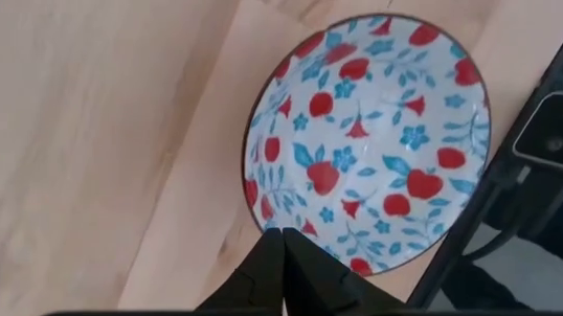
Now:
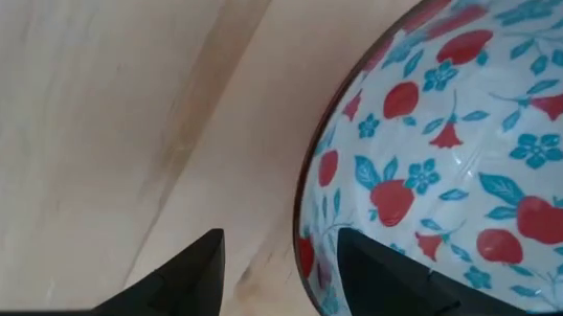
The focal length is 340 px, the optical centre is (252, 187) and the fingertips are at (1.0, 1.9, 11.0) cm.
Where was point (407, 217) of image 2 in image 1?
[335, 188]
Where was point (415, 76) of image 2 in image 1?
[328, 88]
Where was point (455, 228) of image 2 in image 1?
[369, 195]
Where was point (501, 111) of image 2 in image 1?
[389, 111]
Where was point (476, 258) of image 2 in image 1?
[382, 214]
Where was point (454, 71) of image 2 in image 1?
[353, 85]
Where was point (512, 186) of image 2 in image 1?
[403, 163]
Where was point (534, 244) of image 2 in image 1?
[416, 200]
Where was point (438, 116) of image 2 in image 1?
[349, 115]
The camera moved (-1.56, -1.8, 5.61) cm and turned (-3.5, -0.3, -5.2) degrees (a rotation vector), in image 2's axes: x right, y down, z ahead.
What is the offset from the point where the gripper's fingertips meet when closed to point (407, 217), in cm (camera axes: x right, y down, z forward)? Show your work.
Match in image 1: (335, 188)
Lens distortion: small
With the camera's turn undone = (335, 188) rotated by (3.5, 0.3, 5.2) degrees = (337, 175)
Disparity in x = 337 - 407 = -70 px
Pixels from centre = 337 - 252 = 85 px
Depth = (focal length × move right - pixels from centre × move ahead) / disparity = (340 × (-1.56) - 85 × 5.61) / (-70) = (-530.4 - 476.85) / (-70) = -1007.25 / (-70) = 14.4 cm
Right of the camera = (x - centre x) × depth / focal length = (407 - 252) × 14.4 / 340 = 6.6 cm
Down from the camera = (y - centre y) × depth / focal length = (217 - 187) × 14.4 / 340 = 1.3 cm
From the fingertips = (right, down, depth) - fingertips = (6.6, 1.3, 14.4) - (1.0, 1.9, 11.0) = (5.6, -0.6, 3.4) cm
If I closed now, would that point be between the fingertips? no
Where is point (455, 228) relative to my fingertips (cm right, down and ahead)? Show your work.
Match in image 1: (369, 195)
Lens distortion: small
With the camera's turn undone = (369, 195) rotated by (3.5, 0.3, 5.2) degrees = (371, 185)
Disparity in x = 371 - 455 = -84 px
Pixels from centre = 371 - 252 = 119 px
Depth = (focal length × move right - pixels from centre × move ahead) / disparity = (340 × (-1.56) - 119 × 5.61) / (-84) = (-530.4 - 667.59) / (-84) = -1197.99 / (-84) = 14.3 cm
Right of the camera = (x - centre x) × depth / focal length = (455 - 252) × 14.3 / 340 = 8.5 cm
Down from the camera = (y - centre y) × depth / focal length = (228 - 187) × 14.3 / 340 = 1.7 cm
From the fingertips = (right, down, depth) - fingertips = (8.5, 1.7, 14.3) - (1.0, 1.9, 11.0) = (7.5, -0.2, 3.3) cm
If I closed now, would that point be between the fingertips? no
